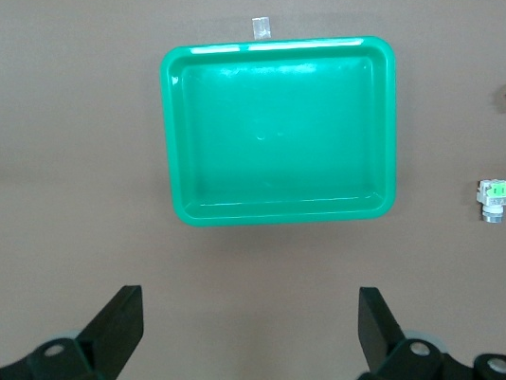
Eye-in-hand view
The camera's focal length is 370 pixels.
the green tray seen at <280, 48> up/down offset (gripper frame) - Up by 18.2 cm.
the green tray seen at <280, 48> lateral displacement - Right by 1.8 cm.
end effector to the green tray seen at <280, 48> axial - 36.7 cm.
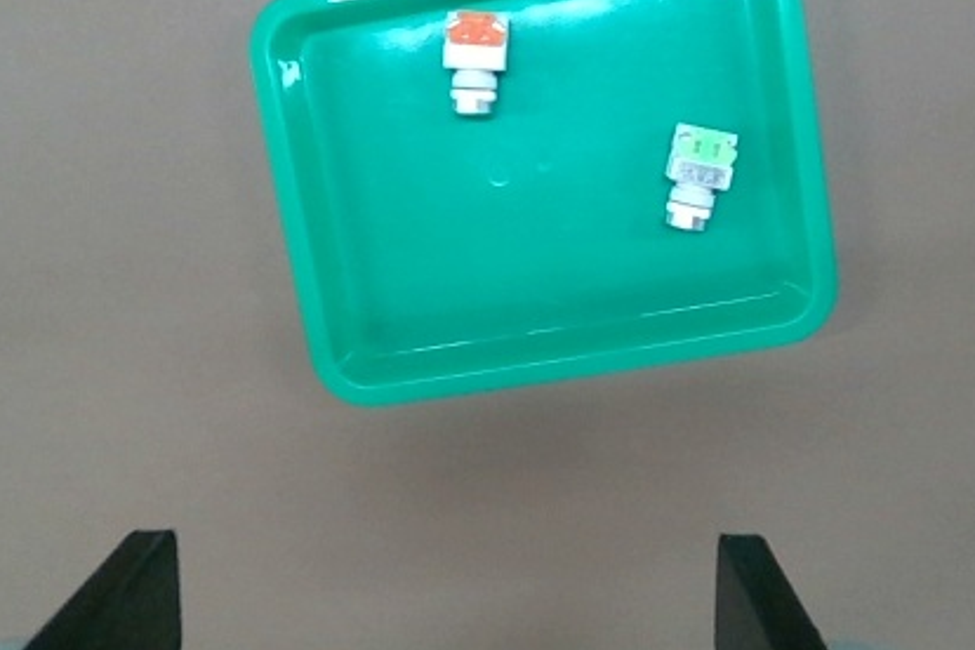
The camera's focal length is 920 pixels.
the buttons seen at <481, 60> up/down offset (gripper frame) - Up by 11.8 cm.
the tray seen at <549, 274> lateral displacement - Right by 3.6 cm.
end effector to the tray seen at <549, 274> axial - 42.9 cm.
